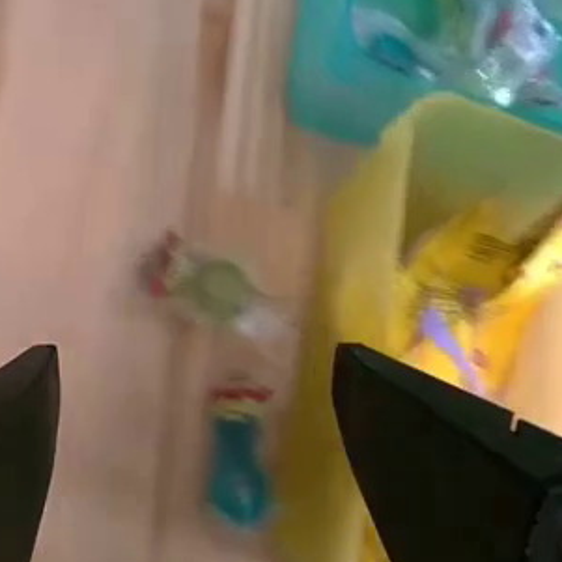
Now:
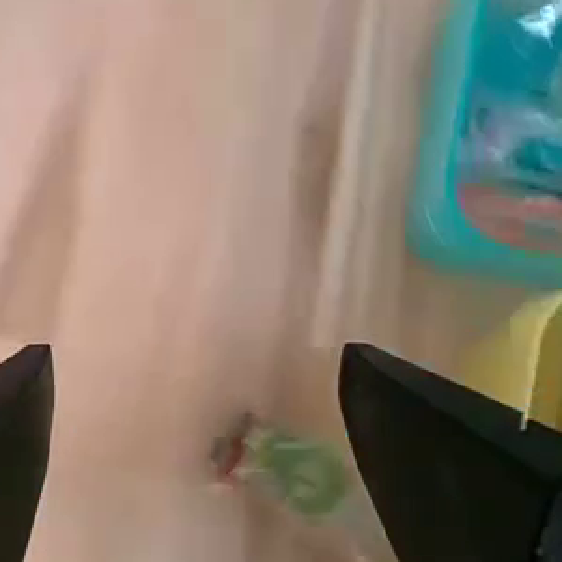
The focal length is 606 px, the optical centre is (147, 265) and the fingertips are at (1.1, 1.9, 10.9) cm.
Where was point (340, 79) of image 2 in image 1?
out of view
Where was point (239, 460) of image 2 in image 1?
[163, 276]
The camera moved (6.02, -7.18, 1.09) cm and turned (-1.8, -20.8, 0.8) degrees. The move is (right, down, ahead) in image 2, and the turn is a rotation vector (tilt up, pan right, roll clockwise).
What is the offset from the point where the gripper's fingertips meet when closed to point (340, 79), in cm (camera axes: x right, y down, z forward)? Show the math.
Same point in image 1: out of view, so can't triangulate
Depth by eye ~ 23.6 cm
Right of the camera = (x - centre x) * depth / focal length = (340 - 147) * 23.6 / 606 = 7.5 cm
Down from the camera = (y - centre y) * depth / focal length = (79 - 265) * 23.6 / 606 = -7.2 cm
From the fingertips = (right, down, depth) - fingertips = (7.5, -7.2, 23.6) - (1.1, 1.9, 10.9) = (6.4, -9.1, 12.7) cm
Between the fingers? no
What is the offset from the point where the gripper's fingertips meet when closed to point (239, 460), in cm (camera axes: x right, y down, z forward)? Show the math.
Same point in image 1: (163, 276)
Lens distortion: small
With the camera's turn undone = (163, 276) rotated by (1.8, 20.8, -0.8) degrees = (396, 255)
Parallax in y = 255 - 460 = -205 px
Pixels from centre = 255 - 265 = -10 px
Depth = (focal length * move down - pixels from centre * move ahead) / parallax = (606 * (-7.18) - (-10) * 1.09) / (-205) = (-4351.08 - (-10.9)) / (-205) = -4340.18 / (-205) = 21.2 cm
Right of the camera = (x - centre x) * depth / focal length = (239 - 147) * 21.2 / 606 = 3.2 cm
Down from the camera = (y - centre y) * depth / focal length = (460 - 265) * 21.2 / 606 = 6.8 cm
From the fingertips = (right, down, depth) - fingertips = (3.2, 6.8, 21.2) - (1.1, 1.9, 10.9) = (2.1, 4.9, 10.3) cm
Between the fingers? no
